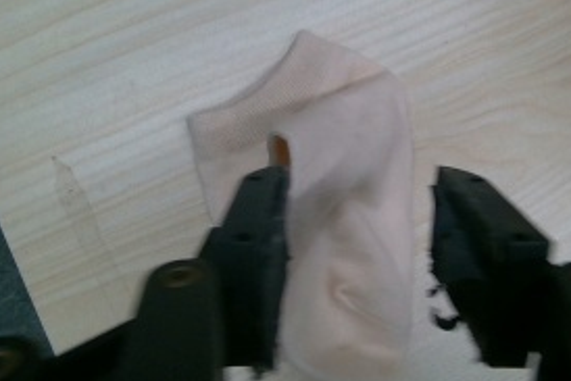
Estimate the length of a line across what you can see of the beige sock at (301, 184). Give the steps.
True span ≈ 13.3 cm
Opposite edges: (301, 34), (301, 367)
Apparent span = 367 - 34 = 333 px
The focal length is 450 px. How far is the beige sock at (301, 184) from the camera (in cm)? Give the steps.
Distance from the camera = focal length * true span / apparent span = 450 * 13.3 / 333 = 18.0 cm
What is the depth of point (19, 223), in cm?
18.1
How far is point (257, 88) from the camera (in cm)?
18.8
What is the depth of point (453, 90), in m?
0.191
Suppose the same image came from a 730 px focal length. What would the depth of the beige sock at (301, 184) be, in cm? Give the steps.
Distance from the camera = focal length * true span / apparent span = 730 * 13.3 / 333 = 29.2 cm
